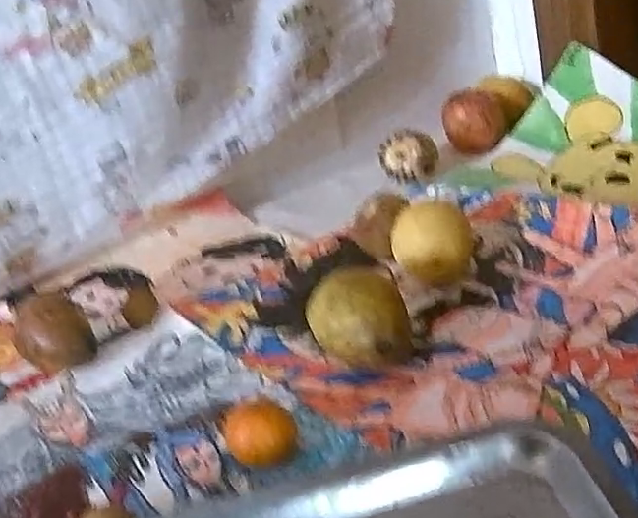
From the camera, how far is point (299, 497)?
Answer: 31.0 cm
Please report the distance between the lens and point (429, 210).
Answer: 48.6 cm
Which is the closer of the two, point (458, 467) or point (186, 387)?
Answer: point (458, 467)
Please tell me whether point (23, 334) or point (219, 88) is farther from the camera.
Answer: point (219, 88)
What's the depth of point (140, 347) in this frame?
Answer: 47.7 cm
